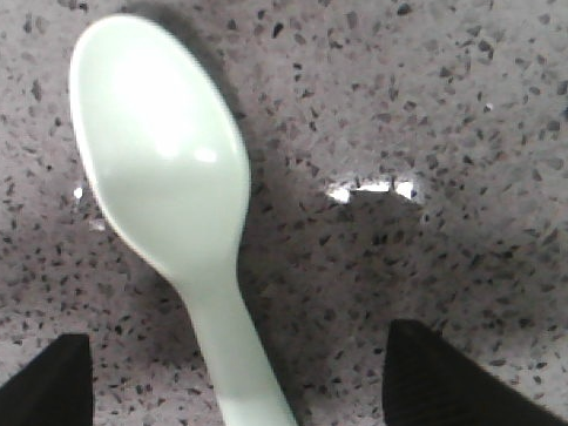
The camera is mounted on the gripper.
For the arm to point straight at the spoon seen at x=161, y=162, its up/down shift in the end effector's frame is 37mm up.
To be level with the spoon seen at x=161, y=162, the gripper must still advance 23mm.
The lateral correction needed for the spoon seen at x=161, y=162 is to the left.
